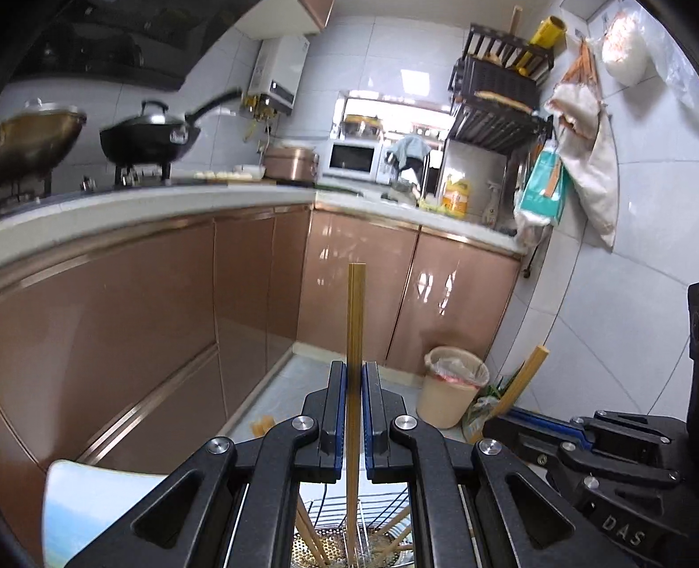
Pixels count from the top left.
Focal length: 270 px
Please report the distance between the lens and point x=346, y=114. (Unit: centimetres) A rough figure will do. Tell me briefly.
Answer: The depth of point x=346, y=114 is 149 cm.
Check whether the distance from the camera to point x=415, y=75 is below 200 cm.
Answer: Yes
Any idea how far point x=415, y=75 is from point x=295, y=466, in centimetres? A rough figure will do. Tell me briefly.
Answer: Going straight from point x=415, y=75 to point x=295, y=466 covers 185 cm.
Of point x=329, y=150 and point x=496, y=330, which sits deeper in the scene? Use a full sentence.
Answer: In terms of distance to the camera, between point x=329, y=150 and point x=496, y=330 the larger belongs to point x=329, y=150.
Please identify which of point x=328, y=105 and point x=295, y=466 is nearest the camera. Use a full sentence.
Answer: From the camera's viewpoint, the closer of point x=328, y=105 and point x=295, y=466 is point x=295, y=466.
